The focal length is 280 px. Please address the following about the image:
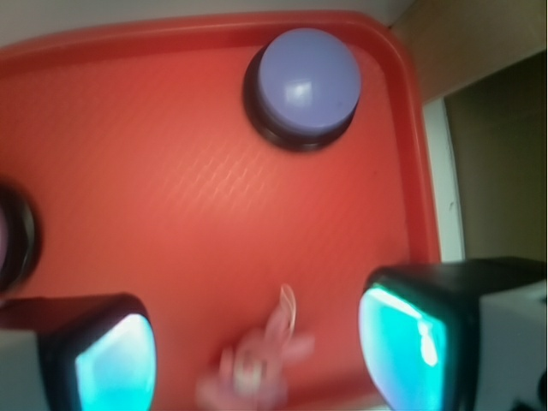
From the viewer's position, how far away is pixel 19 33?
0.19 metres

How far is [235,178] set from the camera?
0.699 ft

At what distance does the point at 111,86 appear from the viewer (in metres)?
0.20

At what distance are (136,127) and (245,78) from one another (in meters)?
0.09

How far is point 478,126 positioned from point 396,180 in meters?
0.08

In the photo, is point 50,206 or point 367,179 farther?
point 367,179

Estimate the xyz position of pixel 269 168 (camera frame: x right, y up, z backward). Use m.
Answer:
(0.007, 0.032, -0.217)

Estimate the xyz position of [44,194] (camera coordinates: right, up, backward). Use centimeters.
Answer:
(-15.5, 1.1, -19.3)

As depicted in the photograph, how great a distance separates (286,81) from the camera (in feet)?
0.60

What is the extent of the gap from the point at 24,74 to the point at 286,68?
19.4 cm

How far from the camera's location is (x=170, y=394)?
20.3 cm

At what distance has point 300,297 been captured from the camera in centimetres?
21.9

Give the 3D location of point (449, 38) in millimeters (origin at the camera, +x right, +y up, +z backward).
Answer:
(131, 118, -181)

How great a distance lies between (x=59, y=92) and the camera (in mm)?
196

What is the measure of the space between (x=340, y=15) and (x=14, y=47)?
0.25 m

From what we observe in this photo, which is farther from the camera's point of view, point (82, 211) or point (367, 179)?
point (367, 179)

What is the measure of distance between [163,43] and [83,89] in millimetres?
68

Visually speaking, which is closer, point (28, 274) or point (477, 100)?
point (28, 274)

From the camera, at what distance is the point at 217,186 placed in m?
0.21

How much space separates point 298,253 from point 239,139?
9.8 cm

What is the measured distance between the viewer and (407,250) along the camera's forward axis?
23.3 cm
